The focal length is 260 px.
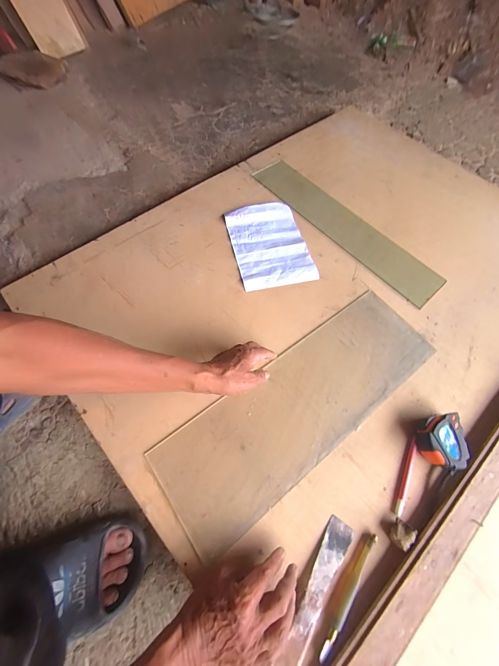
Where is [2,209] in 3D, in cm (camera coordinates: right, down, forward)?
(-67.3, -33.8, 70.8)

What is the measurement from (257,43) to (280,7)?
468mm

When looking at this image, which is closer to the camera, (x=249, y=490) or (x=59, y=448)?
(x=249, y=490)

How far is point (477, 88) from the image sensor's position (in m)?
1.11

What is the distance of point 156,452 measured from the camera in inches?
16.94

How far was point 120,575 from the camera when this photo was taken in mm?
379

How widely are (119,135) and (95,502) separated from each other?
1.03 metres

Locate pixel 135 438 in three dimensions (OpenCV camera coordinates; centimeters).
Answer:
(-19.1, 17.5, 43.8)

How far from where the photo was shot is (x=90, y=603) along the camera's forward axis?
1.155ft

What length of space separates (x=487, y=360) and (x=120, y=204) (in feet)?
3.14

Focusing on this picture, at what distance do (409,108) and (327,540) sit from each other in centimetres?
147.0

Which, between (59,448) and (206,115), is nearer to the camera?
(59,448)

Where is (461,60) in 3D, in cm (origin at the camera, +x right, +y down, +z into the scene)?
(93.4, -120.1, 115.2)

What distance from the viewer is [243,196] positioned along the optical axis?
2.289ft

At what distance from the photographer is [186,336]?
53.2cm

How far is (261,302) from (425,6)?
5.618 ft

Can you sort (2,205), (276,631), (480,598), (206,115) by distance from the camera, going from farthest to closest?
(206,115)
(2,205)
(480,598)
(276,631)

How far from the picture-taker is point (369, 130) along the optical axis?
0.87 metres

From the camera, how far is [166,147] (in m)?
0.84

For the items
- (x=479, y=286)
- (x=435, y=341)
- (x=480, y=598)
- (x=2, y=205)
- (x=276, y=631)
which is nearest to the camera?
(x=276, y=631)

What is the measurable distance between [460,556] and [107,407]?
0.59m

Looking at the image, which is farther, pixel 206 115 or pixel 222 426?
pixel 206 115

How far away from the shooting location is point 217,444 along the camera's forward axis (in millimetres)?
442
